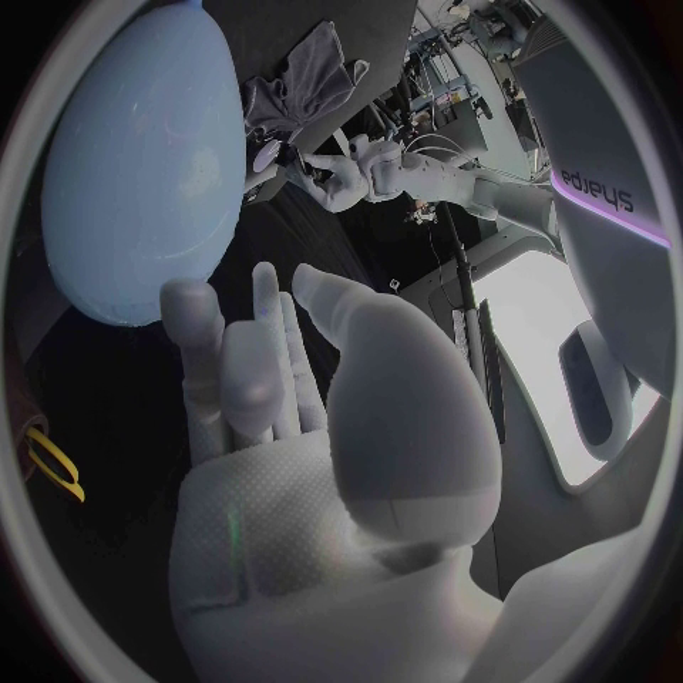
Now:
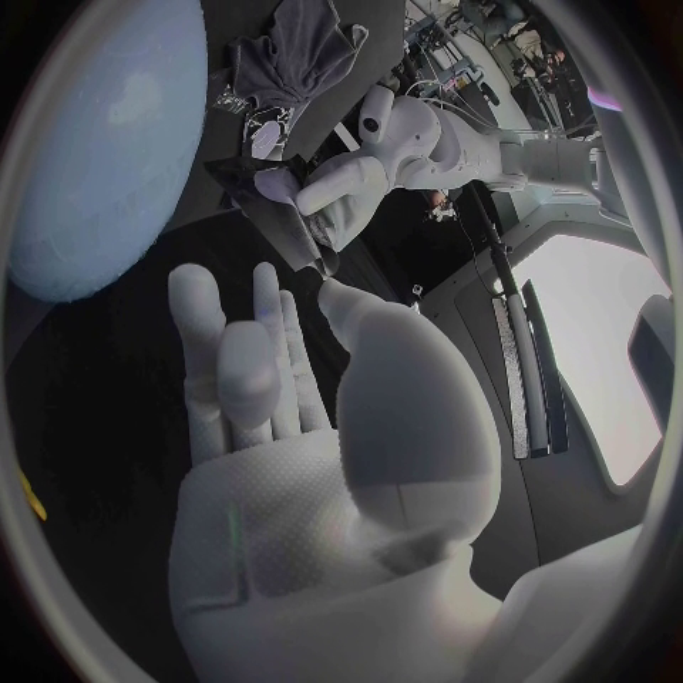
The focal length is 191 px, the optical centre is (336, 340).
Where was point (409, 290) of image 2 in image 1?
[386, 285]
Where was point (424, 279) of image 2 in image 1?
[401, 276]
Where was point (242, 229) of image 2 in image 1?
hidden
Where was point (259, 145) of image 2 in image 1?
[260, 160]
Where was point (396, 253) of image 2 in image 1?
[376, 248]
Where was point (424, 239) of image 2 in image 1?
[404, 238]
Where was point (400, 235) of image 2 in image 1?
[381, 231]
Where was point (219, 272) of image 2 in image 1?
hidden
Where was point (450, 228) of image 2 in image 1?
[430, 230]
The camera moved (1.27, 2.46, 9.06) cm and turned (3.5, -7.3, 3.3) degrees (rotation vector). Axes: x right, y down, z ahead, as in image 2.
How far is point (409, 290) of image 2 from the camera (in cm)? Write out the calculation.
In image 1: (386, 285)
Lens distortion: too large to triangulate
Estimated depth ≈ 305.4 cm
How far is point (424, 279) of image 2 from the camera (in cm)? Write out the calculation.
In image 1: (401, 276)
Lens distortion: too large to triangulate
Estimated depth ≈ 284.7 cm
